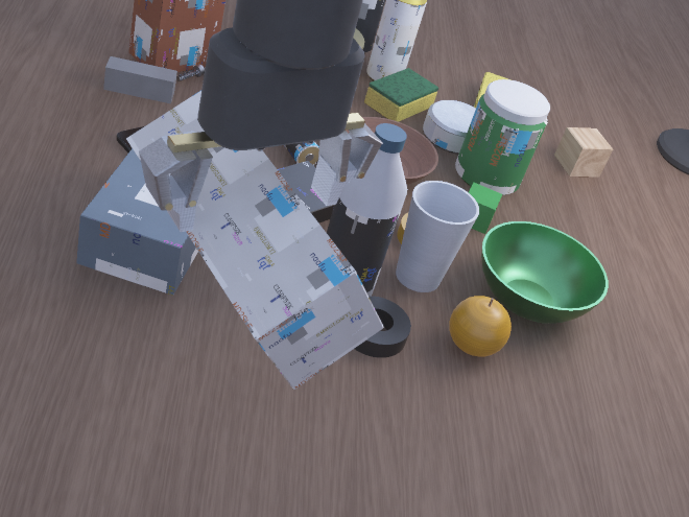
Between the bottle at <372, 209> and the block at <140, 79>, what's the distance?
A: 0.42 metres B: 0.23 metres C: 0.77 metres
A
What's the z-distance of the sponge at <401, 95> from the camera?
A: 2.03 metres B: 0.51 metres C: 0.81 metres D: 1.28 metres
D
Which of these is closer to the viewer: the bottle at <372, 209> or the block at <140, 79>?
A: the bottle B: the block
A
In this image, which is closer: the spot at pixel <369, 100> or the spot at pixel <229, 113>?
A: the spot at pixel <229, 113> B: the spot at pixel <369, 100>
A
